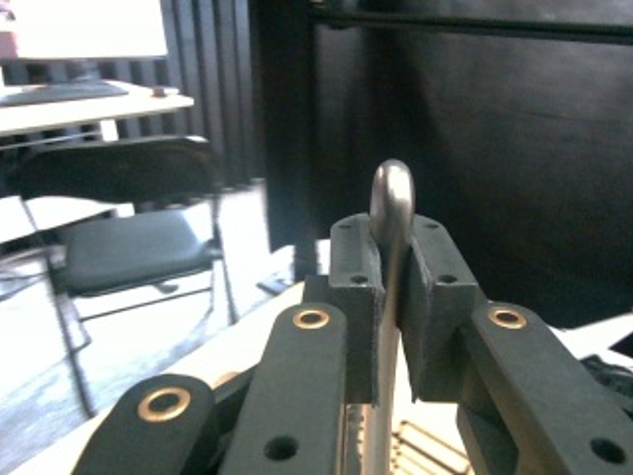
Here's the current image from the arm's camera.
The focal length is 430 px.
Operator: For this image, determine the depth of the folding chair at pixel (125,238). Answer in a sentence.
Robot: The estimated depth of the folding chair at pixel (125,238) from the camera is 125.7cm.
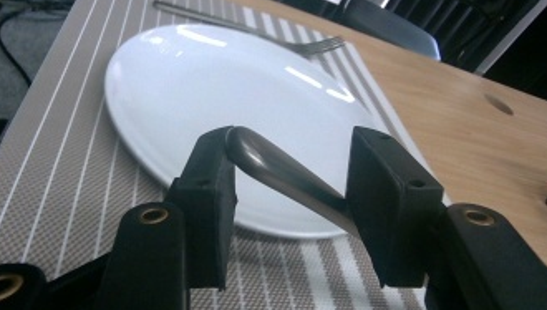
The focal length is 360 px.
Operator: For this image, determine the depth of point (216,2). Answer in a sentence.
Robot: The estimated depth of point (216,2) from the camera is 38.7cm.
